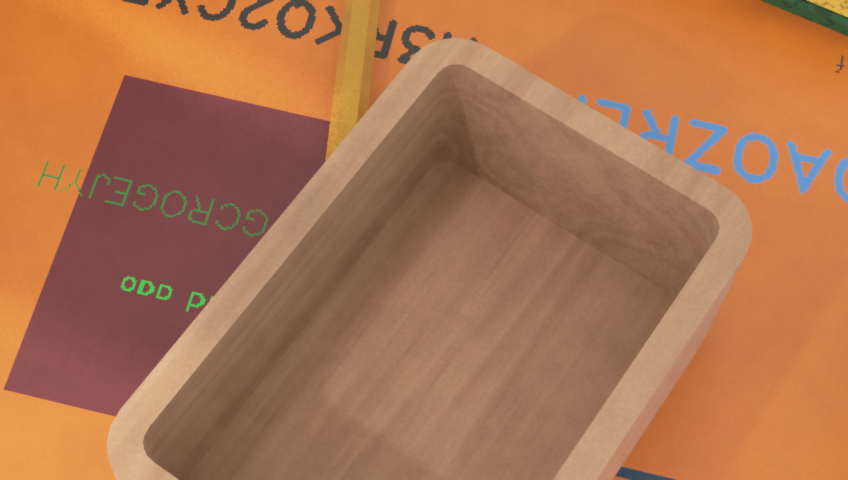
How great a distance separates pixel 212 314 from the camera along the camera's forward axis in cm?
31.5

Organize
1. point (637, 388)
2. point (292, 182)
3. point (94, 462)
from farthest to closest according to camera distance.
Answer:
point (292, 182), point (94, 462), point (637, 388)

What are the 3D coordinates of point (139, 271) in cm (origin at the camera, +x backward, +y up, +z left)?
(-36.9, -0.7, 6.5)

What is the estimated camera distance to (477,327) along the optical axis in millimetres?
362

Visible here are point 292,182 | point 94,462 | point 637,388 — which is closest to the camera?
point 637,388

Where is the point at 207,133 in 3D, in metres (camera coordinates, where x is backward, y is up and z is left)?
(-0.386, 0.025, 0.052)

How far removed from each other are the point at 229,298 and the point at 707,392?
0.370 feet

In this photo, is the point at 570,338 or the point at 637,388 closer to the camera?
the point at 637,388

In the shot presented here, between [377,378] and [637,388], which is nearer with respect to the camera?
[637,388]

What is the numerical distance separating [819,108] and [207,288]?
0.509 ft

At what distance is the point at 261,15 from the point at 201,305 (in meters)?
0.08

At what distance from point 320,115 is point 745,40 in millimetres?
108

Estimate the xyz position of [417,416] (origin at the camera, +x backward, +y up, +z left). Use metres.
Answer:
(-0.352, -0.039, 0.001)

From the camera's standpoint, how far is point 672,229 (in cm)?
34.5

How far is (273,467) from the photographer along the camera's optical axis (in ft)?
1.13

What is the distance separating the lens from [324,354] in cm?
35.8

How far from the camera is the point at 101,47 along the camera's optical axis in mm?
395

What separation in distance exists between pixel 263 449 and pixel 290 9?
11.7 cm

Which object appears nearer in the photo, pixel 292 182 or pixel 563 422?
pixel 563 422

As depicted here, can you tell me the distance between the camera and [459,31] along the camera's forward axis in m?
0.40

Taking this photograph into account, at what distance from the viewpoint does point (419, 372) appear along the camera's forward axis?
1.170 ft

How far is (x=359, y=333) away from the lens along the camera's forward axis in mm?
360
